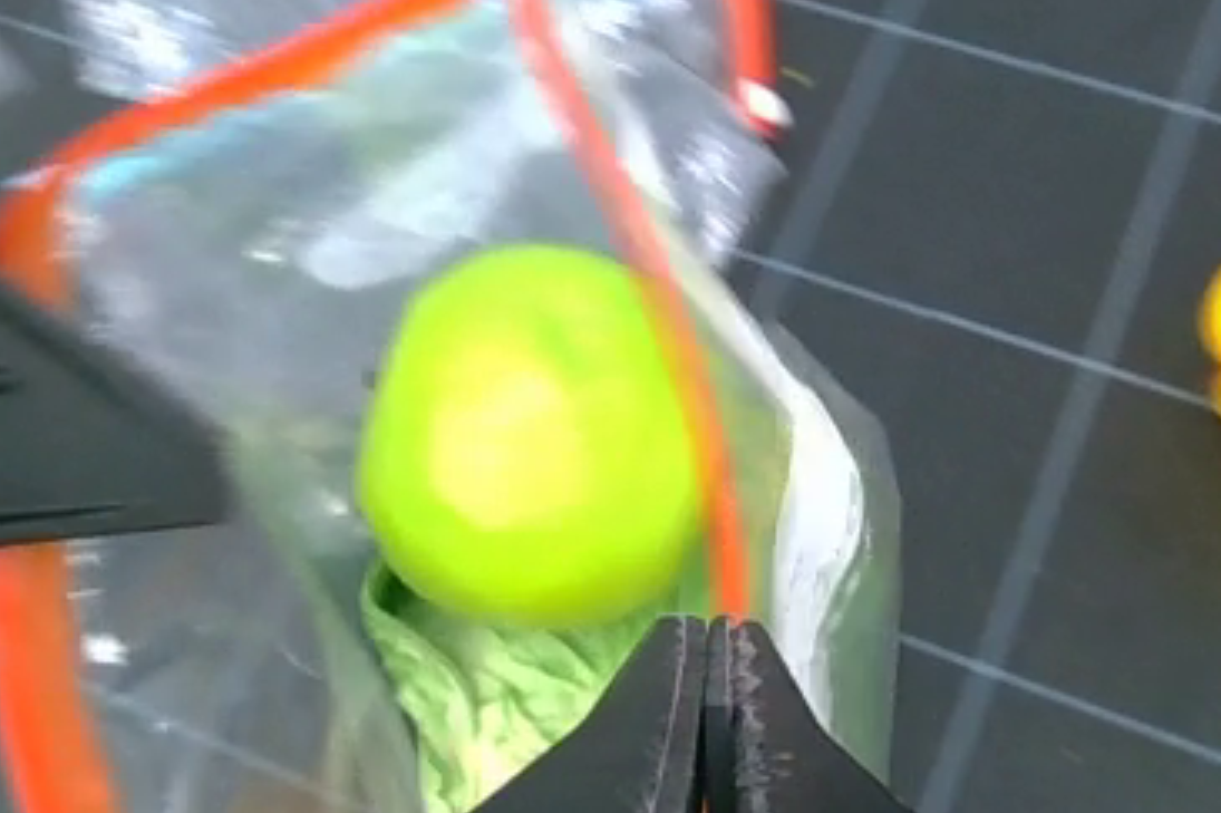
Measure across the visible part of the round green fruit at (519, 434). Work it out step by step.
Actual span ≈ 5.7 cm
Opposite edges: (366, 434), (687, 434)
Span in pixels = 687 − 366 = 321 px
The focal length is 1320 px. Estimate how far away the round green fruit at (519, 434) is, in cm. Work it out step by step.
Distance from the camera = focal length × actual span / span in pixels = 1320 × 5.7 / 321 = 23.4 cm
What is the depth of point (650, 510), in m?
0.23
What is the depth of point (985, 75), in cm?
46.6
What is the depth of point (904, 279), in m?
0.44
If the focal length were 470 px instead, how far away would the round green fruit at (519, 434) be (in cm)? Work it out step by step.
Distance from the camera = focal length × actual span / span in pixels = 470 × 5.7 / 321 = 8.3 cm
